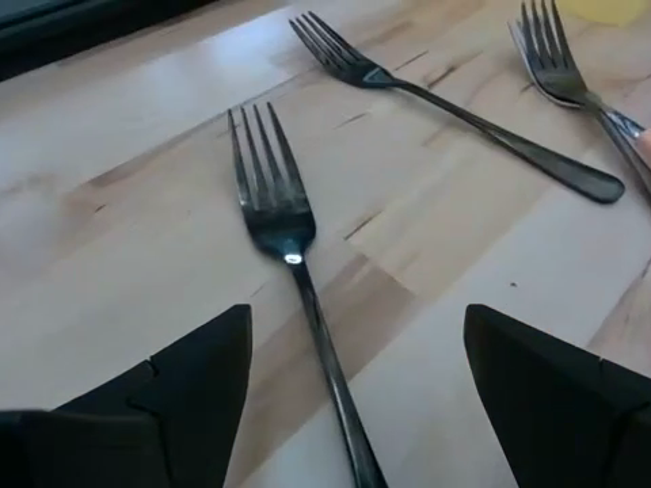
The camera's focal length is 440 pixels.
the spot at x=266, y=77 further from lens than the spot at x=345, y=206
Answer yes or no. yes
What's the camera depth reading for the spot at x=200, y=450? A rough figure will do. 7 centimetres.
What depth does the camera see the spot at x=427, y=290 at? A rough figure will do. Approximately 15 centimetres.
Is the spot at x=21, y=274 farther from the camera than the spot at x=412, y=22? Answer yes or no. no
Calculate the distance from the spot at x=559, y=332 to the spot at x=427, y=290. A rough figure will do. approx 4 centimetres
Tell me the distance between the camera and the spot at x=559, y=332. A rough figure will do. Its depth is about 14 centimetres.
